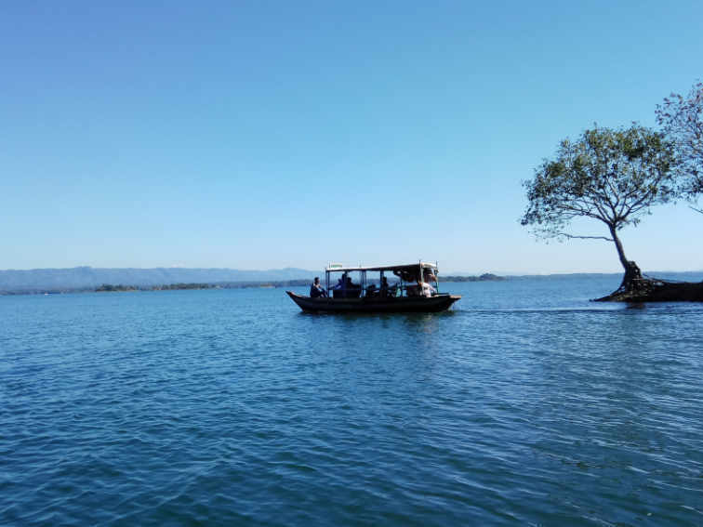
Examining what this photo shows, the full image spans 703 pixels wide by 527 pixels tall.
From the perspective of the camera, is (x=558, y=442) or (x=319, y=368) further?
(x=319, y=368)

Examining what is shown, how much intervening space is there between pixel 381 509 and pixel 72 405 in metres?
11.1

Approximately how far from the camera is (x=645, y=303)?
44.8m

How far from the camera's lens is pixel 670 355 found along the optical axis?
61.3ft

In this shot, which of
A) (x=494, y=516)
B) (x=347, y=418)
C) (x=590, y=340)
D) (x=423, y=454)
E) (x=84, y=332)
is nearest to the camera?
(x=494, y=516)

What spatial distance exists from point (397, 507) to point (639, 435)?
574 centimetres

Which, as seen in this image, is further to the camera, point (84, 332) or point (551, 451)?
point (84, 332)

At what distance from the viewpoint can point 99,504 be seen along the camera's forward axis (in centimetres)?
721

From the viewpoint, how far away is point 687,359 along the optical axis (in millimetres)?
17694

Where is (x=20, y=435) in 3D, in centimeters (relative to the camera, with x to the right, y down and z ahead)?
(-805, 420, 1081)

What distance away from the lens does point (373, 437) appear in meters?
10.1

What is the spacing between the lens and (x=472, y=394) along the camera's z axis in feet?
44.4

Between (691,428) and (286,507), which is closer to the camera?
(286,507)

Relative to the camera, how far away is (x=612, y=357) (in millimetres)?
18846

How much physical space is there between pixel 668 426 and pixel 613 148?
134 feet

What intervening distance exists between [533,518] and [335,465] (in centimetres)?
341

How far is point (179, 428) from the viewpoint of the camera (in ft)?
36.5

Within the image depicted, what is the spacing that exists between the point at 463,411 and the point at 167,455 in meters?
6.96

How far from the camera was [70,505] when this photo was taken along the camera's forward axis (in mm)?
7182

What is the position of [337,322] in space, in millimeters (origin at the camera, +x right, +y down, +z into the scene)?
(-1278, 4811, 38498)

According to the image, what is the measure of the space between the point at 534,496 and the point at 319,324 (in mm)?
30597

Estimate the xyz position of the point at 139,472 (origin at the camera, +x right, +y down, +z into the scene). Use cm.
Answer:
(-396, 390, 844)

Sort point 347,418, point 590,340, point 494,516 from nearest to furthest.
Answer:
point 494,516 < point 347,418 < point 590,340
